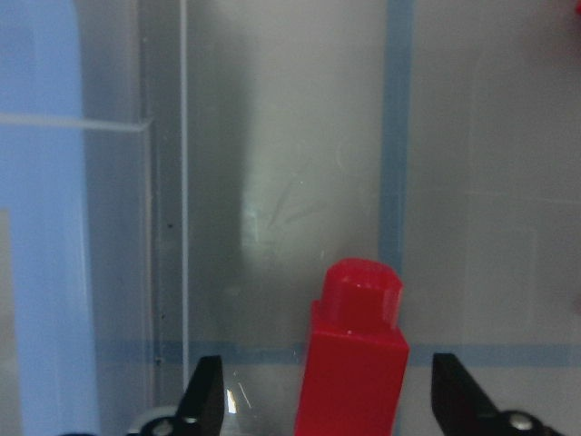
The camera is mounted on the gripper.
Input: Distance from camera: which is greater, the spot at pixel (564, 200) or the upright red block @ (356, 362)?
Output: The spot at pixel (564, 200).
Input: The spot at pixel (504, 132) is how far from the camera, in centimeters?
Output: Roughly 15.8 cm.
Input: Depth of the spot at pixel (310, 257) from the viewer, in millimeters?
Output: Roughly 165 mm.
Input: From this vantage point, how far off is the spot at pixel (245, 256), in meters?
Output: Roughly 0.166 m.
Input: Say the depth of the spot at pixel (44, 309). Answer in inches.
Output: Roughly 5.9 in.
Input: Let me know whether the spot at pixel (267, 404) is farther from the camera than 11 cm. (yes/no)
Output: Yes.
